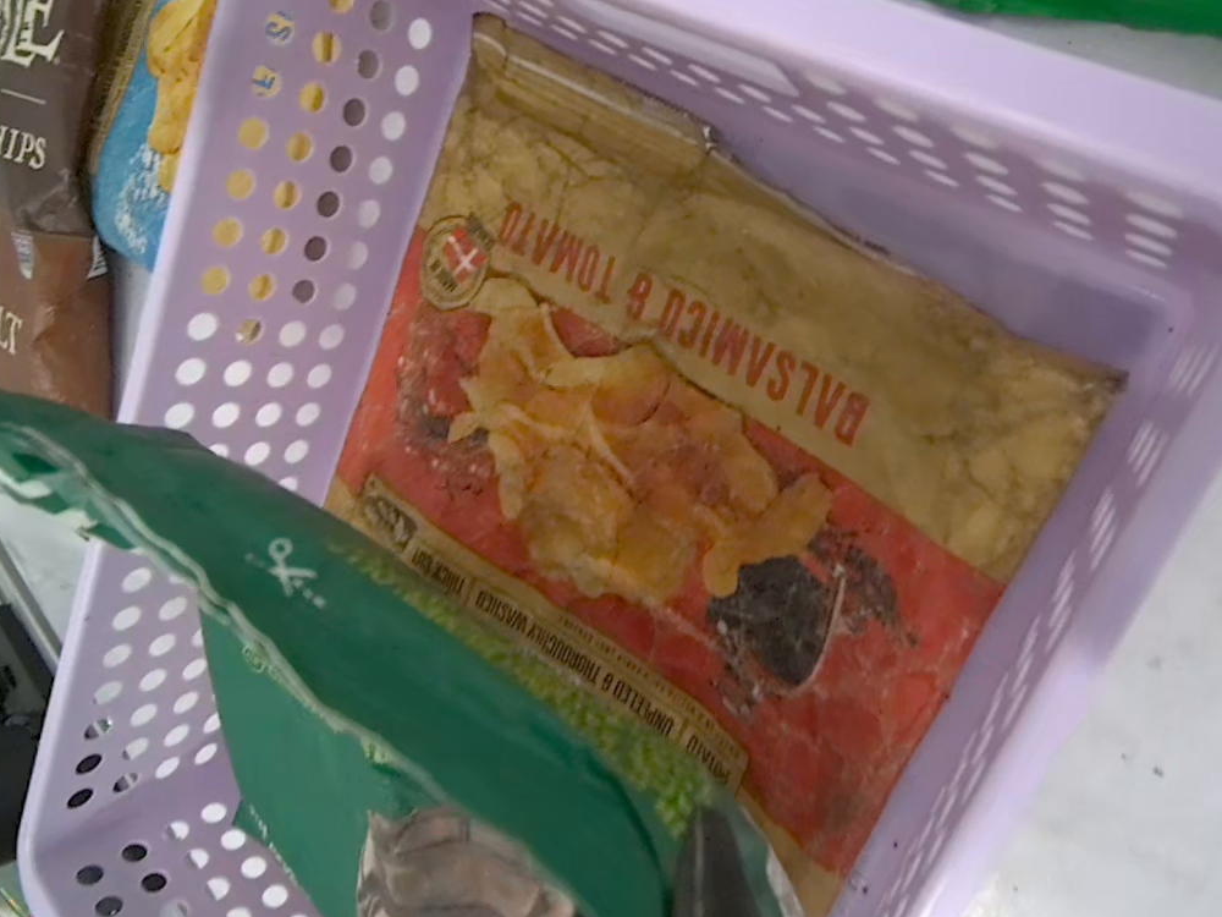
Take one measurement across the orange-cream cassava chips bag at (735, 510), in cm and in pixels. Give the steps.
True size ~ 20.5 cm
Edges: (388, 316), (972, 643)
Size in the image = sqrt((972 - 388)**2 + (643 - 316)**2) = 669 px
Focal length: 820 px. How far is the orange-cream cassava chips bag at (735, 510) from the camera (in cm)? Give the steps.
Depth = focal length * true size / size in the image = 820 * 20.5 / 669 = 25.1 cm
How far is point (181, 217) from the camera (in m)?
0.240
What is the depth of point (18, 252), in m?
0.384
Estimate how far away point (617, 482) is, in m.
0.247
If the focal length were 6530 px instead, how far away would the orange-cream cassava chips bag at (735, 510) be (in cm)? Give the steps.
Depth = focal length * true size / size in the image = 6530 * 20.5 / 669 = 200.1 cm
